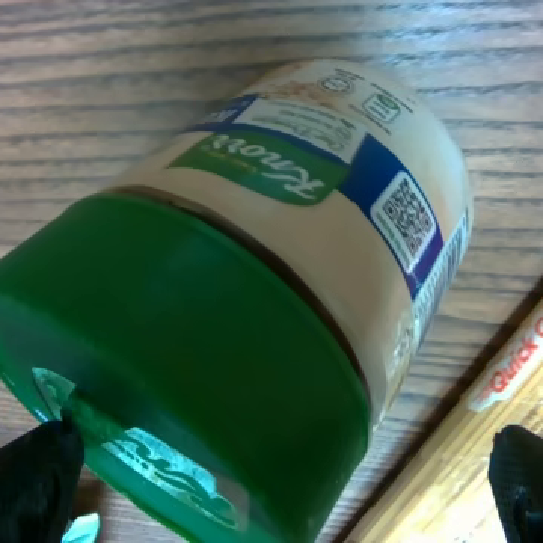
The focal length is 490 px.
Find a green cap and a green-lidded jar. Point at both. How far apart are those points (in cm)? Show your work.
Green cap: at (144, 332), depth ≈ 6.7 cm
Green-lidded jar: at (204, 315), depth ≈ 7.0 cm
Offset across the image ≈ 0.8 cm
Depth offset = 7.0 − 6.7 = 0.3 cm
Distance = √(offset across the image² + depth offset²) = √(0.8² + 0.3²) = 0.9 cm
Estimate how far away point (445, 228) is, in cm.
11.6
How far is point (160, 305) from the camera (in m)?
0.07
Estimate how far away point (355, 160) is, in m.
0.10
